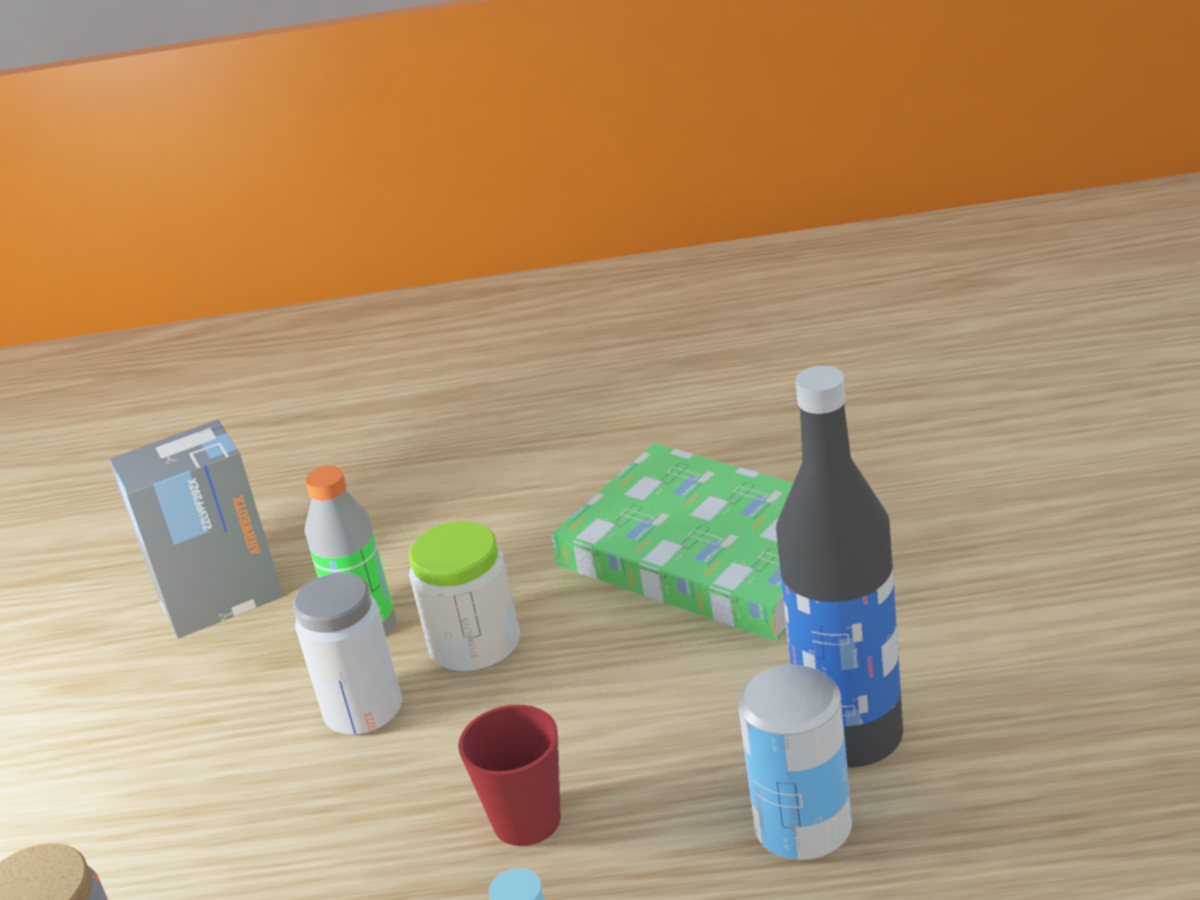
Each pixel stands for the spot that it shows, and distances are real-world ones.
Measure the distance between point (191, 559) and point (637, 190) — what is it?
2.320ft

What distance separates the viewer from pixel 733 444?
1.604 meters

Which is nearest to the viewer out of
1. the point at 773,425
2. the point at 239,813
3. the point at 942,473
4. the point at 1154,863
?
the point at 1154,863

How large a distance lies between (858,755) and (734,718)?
0.107 metres

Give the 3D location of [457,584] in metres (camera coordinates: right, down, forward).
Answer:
(-0.109, 0.103, 1.335)

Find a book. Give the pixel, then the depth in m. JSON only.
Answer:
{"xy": [685, 538], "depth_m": 1.436}

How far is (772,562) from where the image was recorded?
139.3 cm

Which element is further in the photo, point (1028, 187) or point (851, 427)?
point (1028, 187)

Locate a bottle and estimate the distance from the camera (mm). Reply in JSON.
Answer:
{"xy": [841, 574], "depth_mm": 1143}

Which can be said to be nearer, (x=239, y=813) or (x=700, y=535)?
(x=239, y=813)

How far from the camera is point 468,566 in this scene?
133.2 centimetres

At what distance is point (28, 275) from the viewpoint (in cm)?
194.1

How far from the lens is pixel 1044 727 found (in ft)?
4.075

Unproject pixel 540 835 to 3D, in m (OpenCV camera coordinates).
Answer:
(-0.041, 0.268, 1.215)

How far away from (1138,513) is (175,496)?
2.581ft

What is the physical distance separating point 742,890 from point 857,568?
22.7 centimetres

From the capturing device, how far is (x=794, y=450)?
1.582 m

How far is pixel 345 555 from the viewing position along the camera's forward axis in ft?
4.546

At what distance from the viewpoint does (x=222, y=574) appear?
4.817ft
